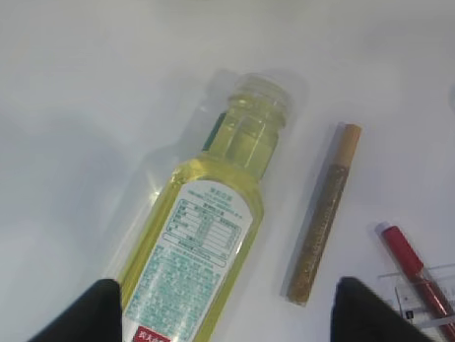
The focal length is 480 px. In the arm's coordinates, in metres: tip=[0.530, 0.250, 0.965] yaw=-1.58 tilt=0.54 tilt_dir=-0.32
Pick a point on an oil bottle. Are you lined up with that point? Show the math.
Oil bottle: pixel (200, 279)
Spot straight below the gripper: (177, 280)
Error right in the image ≈ 0.012 m
Error up in the image ≈ 0.001 m
Image right, in the arm's axes = (cos(yaw), sin(yaw)) = (cos(-1.58), sin(-1.58)) = (-0.009, -1.000)
Image up, in the arm's axes = (-sin(yaw), cos(yaw)) = (1.000, -0.009)
Move = error right × image right + error up × image up = 0.012 × (-0.009, -1.000) + 0.001 × (1.000, -0.009) = (0.001, -0.012) m
Goal = tip + move = (0.530, 0.250) + (0.001, -0.012) = (0.531, 0.238) m
Distance to move = √(0.001² + (-0.012)²) = 0.012 m
Lined up (within 0.02 m)? 0.012 < 0.02, so yes
